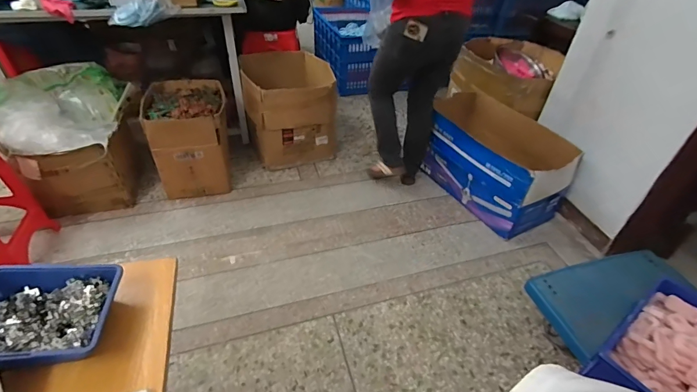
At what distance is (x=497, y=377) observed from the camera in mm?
1139

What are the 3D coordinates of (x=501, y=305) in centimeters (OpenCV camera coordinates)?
(56.7, 40.4, 133.9)

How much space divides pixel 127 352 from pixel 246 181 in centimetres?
140.4

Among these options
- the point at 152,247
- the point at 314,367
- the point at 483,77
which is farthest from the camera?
the point at 483,77

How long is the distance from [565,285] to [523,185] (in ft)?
1.344

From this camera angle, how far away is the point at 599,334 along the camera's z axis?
1.036 meters

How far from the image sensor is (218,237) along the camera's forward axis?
1.548m

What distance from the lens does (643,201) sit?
4.882ft

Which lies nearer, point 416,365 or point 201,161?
point 416,365

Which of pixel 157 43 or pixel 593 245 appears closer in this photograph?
pixel 593 245

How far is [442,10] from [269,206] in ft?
3.484

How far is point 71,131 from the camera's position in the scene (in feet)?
5.048

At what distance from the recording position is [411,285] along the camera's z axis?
4.617 feet

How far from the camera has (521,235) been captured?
5.319ft

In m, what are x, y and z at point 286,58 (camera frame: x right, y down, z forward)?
(-0.329, -0.730, 1.948)

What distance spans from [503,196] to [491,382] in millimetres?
718

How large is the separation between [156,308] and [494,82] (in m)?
1.783

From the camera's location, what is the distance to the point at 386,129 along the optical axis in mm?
1675

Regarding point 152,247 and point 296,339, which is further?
point 152,247

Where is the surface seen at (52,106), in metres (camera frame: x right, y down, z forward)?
(-1.243, -0.375, 1.557)

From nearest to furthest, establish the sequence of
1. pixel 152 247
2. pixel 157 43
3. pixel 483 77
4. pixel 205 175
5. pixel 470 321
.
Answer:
pixel 470 321
pixel 152 247
pixel 205 175
pixel 483 77
pixel 157 43

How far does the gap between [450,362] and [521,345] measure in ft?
0.858

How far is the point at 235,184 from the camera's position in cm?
177.2
